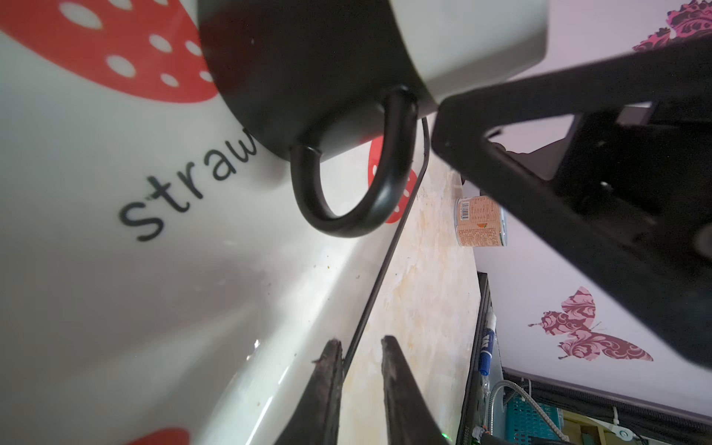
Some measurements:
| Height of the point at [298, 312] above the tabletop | 0 cm. |
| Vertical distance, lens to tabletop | 10 cm. |
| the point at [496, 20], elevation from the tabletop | 10 cm. |
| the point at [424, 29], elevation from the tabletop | 8 cm. |
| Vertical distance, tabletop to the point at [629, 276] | 12 cm. |
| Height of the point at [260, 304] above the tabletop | 0 cm. |
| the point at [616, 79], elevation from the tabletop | 12 cm. |
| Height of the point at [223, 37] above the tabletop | 2 cm. |
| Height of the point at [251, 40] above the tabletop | 3 cm. |
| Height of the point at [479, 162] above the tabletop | 9 cm. |
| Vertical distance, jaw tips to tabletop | 4 cm. |
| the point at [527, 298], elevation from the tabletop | 7 cm. |
